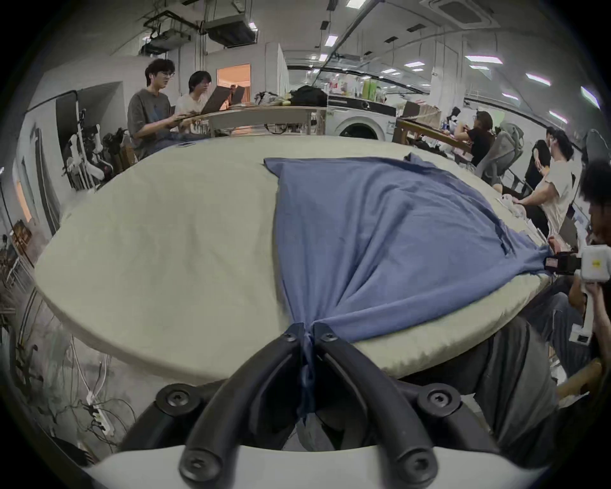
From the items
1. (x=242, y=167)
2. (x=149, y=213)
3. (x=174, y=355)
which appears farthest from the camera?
(x=242, y=167)

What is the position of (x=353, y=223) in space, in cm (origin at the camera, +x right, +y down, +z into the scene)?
(6.6, -3.0, 24.6)

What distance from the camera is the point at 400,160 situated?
0.46 m

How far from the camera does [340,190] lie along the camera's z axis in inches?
12.62

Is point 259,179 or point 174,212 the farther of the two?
point 259,179

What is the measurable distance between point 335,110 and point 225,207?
131.9cm

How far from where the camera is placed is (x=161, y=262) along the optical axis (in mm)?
198

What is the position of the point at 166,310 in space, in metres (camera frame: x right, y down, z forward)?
(-0.153, 0.072, 0.152)

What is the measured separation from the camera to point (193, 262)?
0.20m

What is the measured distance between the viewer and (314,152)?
588mm

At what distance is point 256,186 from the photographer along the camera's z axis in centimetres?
35.1

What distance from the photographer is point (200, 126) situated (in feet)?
3.21

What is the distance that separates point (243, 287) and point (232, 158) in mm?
498

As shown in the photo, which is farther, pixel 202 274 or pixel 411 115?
pixel 411 115

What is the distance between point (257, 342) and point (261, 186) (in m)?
0.30

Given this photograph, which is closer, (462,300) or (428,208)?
(462,300)

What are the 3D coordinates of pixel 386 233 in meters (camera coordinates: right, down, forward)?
(0.118, -0.017, 0.247)

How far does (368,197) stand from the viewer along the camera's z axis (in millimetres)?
312

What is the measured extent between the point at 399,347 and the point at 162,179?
2.145 feet

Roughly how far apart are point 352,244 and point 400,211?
134 millimetres

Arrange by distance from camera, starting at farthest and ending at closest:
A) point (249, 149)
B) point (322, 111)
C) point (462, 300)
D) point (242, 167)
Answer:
1. point (322, 111)
2. point (249, 149)
3. point (242, 167)
4. point (462, 300)

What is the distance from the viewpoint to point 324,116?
116.1 cm

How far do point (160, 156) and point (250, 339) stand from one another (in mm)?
1056
